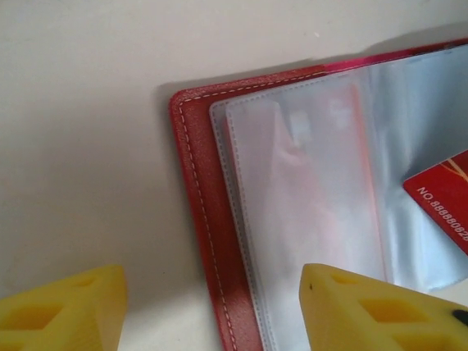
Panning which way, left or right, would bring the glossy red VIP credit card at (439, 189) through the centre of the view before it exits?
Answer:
right
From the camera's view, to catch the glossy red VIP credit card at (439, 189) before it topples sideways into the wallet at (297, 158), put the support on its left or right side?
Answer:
left
